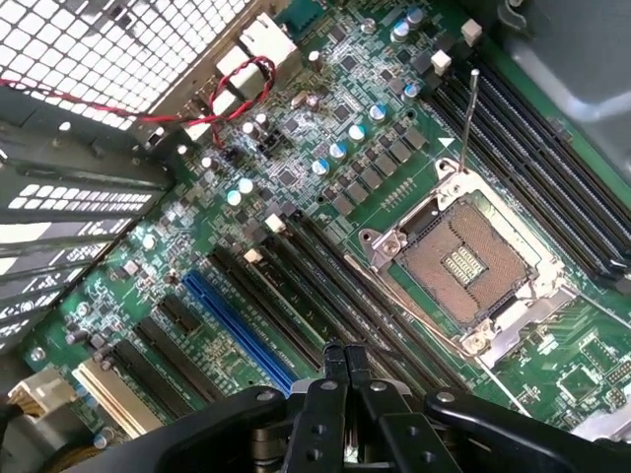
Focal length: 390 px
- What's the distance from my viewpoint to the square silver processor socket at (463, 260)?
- Roughly 210 mm.
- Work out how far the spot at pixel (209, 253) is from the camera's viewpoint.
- Roughly 211 mm.
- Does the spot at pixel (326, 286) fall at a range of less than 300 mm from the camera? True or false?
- True.
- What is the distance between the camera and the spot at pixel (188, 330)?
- Roughly 216 mm.
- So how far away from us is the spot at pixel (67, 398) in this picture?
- Roughly 225 mm.
